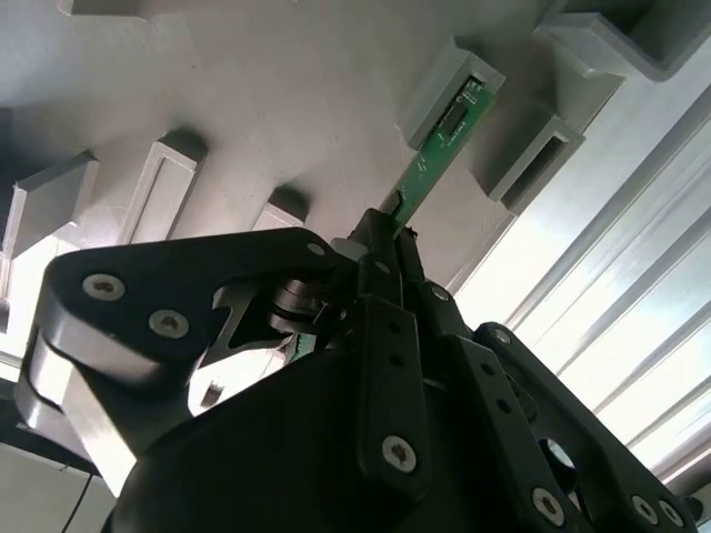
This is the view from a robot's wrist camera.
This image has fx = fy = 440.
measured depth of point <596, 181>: 18 cm
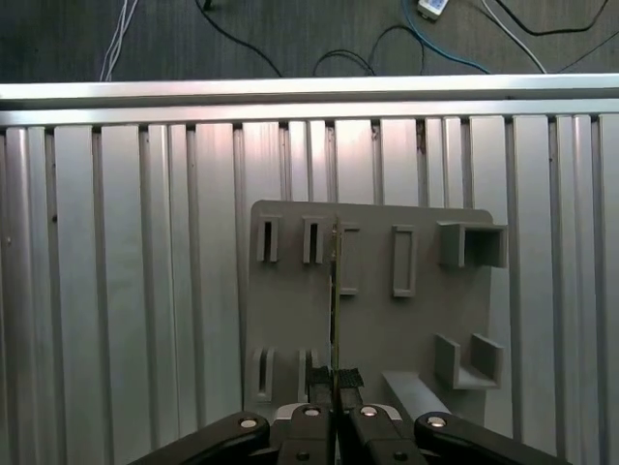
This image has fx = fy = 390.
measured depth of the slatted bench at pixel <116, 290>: 32 cm
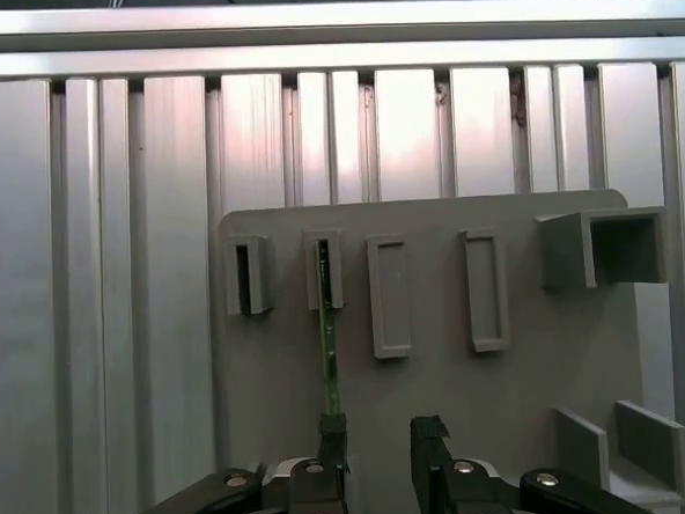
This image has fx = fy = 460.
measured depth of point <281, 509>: 10 cm
